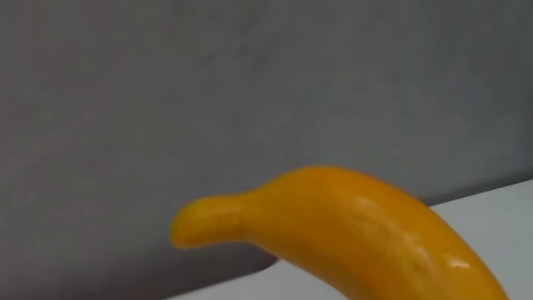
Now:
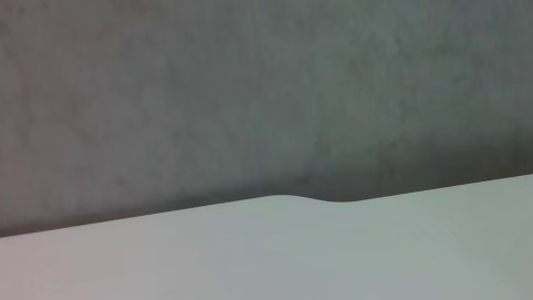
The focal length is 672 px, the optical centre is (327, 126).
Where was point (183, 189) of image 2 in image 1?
out of view
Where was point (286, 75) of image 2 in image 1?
out of view
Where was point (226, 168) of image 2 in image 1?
out of view
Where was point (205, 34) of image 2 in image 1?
out of view
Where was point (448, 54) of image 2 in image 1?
[5, 191]
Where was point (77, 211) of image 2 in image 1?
out of view
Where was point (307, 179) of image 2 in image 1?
out of view
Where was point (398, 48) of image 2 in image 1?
out of view
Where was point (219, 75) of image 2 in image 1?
out of view
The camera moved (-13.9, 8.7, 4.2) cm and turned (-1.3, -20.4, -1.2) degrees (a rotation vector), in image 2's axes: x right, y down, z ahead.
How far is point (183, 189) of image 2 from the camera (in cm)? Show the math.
In image 1: out of view, so can't triangulate
Estimated depth ≈ 52.3 cm
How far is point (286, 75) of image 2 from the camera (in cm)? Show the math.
In image 1: out of view, so can't triangulate
Estimated depth ≈ 49.4 cm
